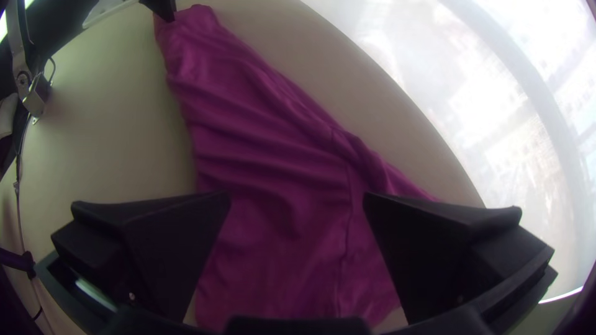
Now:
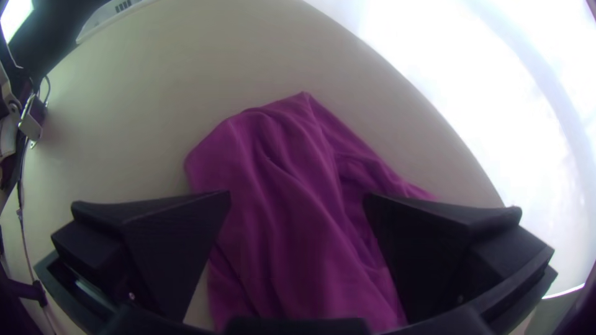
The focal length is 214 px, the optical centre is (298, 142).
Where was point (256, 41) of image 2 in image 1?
[254, 36]
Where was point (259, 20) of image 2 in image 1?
[258, 17]
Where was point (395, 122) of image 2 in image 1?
[376, 115]
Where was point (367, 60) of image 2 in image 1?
[356, 59]
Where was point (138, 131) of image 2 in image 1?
[141, 109]
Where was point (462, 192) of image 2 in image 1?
[439, 184]
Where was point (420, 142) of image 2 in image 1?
[399, 134]
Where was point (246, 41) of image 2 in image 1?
[245, 35]
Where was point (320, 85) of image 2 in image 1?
[309, 78]
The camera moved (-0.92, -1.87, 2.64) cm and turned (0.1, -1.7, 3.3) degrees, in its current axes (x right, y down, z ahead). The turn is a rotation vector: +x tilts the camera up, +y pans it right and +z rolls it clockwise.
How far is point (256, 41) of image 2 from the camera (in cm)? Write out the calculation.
Same point in image 1: (254, 36)
Lens distortion: too large to triangulate
Estimated depth ≈ 30.8 cm
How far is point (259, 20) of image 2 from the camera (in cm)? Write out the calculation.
Same point in image 1: (258, 17)
Lens distortion: too large to triangulate
Estimated depth ≈ 34.3 cm
